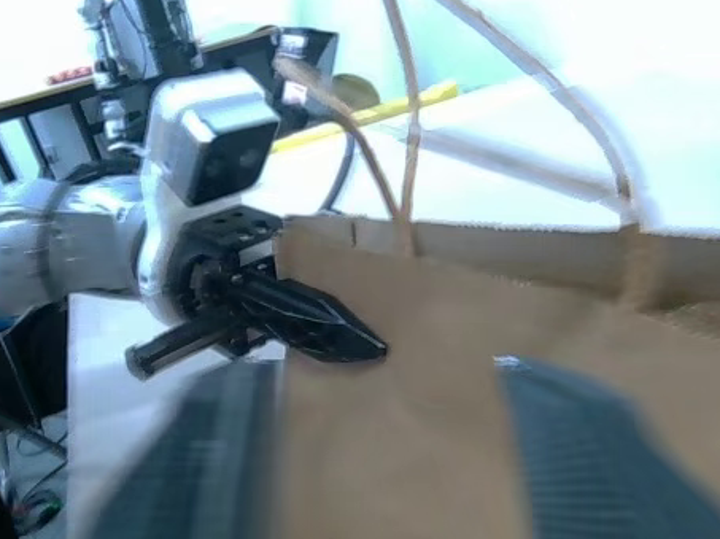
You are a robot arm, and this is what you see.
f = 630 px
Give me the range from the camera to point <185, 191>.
Roughly 257 mm from the viewpoint.

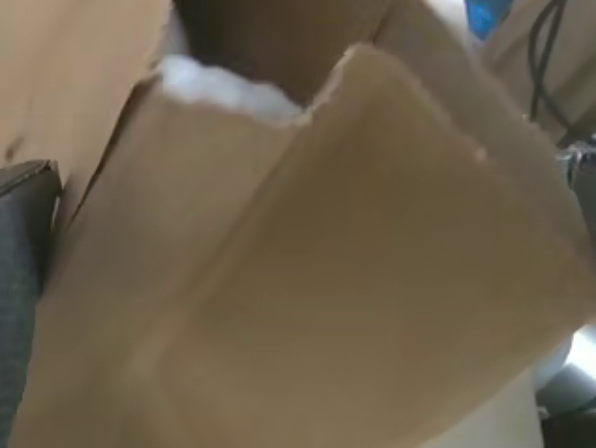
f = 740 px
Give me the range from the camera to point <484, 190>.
Roughly 96 mm from the viewpoint.

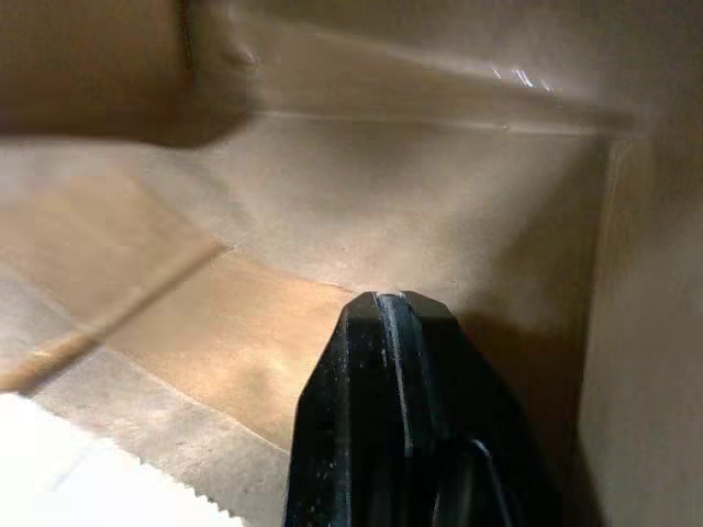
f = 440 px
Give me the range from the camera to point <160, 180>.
Roughly 151 mm from the viewpoint.

